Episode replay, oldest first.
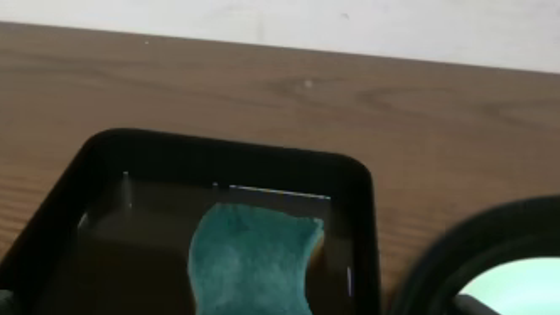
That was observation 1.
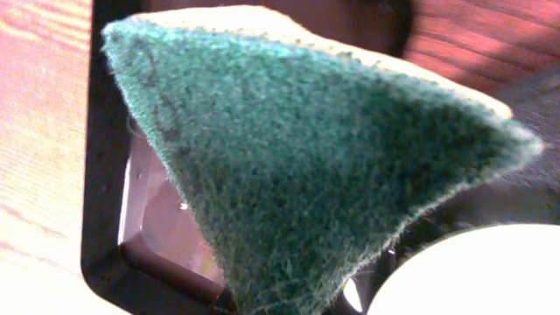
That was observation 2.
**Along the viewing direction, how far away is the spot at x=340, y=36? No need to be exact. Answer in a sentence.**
Measured from the camera, the spot at x=340, y=36 is 18 centimeters away.

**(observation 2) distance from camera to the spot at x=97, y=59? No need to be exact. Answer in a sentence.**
The z-distance from the camera to the spot at x=97, y=59 is 18 centimeters.

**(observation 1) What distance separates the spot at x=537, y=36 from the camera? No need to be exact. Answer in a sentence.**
Along the camera's viewing axis, the spot at x=537, y=36 is 58 centimeters out.

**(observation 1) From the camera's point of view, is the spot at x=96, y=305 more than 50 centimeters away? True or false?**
false

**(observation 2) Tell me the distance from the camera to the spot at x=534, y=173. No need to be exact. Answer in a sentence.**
The spot at x=534, y=173 lies at roughly 16 centimeters from the camera.

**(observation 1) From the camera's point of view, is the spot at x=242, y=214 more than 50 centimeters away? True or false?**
false

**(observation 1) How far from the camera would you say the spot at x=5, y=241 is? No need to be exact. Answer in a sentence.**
The z-distance from the camera to the spot at x=5, y=241 is 34 centimeters.

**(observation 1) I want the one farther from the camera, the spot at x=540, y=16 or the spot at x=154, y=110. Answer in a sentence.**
Of the spot at x=540, y=16 and the spot at x=154, y=110, the one with the larger depth is the spot at x=540, y=16.

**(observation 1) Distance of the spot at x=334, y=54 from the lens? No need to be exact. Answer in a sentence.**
The camera is separated from the spot at x=334, y=54 by 60 centimeters.

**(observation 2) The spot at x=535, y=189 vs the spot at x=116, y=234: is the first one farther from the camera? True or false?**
false

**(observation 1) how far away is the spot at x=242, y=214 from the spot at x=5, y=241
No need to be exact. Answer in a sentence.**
The vector from the spot at x=5, y=241 to the spot at x=242, y=214 has a length of 15 centimeters.

